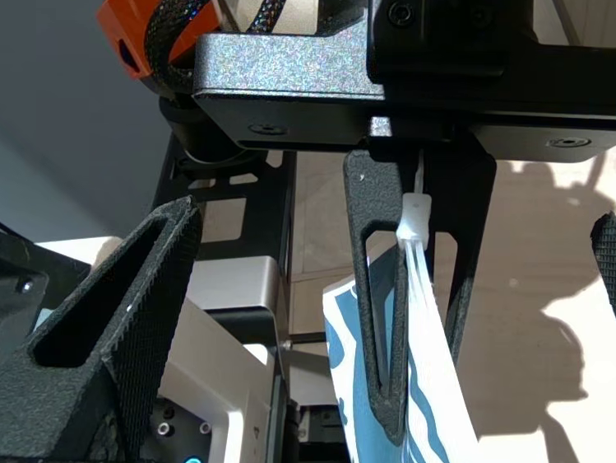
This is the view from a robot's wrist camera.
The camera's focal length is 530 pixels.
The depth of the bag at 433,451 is 115 mm.
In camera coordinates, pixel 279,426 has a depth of 451 mm.
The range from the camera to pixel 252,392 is 409 mm.
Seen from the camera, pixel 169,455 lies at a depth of 447 mm.
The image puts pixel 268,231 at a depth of 522 mm.
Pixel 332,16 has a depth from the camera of 133 mm.
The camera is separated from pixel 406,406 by 124 mm.
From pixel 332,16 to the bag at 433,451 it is 106 mm.
